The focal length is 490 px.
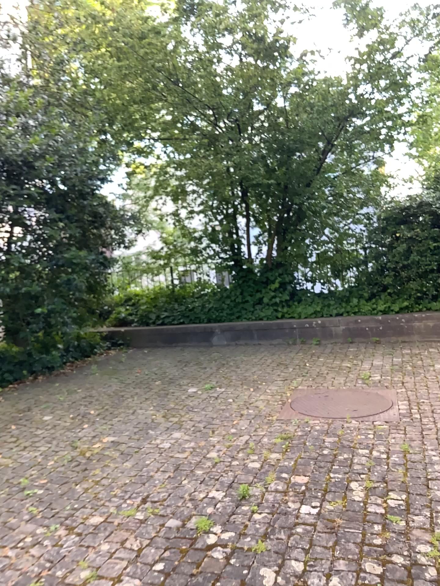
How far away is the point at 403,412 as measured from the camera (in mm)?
3719

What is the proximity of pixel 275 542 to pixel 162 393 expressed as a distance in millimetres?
2801

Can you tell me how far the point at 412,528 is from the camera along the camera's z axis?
2227 mm

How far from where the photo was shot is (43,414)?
14.2 feet

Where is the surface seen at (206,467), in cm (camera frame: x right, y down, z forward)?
(-8, 111, 304)

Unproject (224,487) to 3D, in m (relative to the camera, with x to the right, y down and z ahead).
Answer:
(0.03, 1.12, 2.74)

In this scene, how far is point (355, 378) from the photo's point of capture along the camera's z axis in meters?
4.88

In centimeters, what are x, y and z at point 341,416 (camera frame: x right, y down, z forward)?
(94, 99, 376)

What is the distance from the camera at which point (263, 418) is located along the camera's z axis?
3.88m

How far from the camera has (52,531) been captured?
2393 mm

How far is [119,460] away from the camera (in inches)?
127

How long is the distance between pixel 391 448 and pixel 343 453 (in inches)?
12.0

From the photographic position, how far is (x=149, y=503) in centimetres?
261

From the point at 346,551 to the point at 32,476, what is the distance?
1.95 meters

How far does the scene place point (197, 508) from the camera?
2531 mm
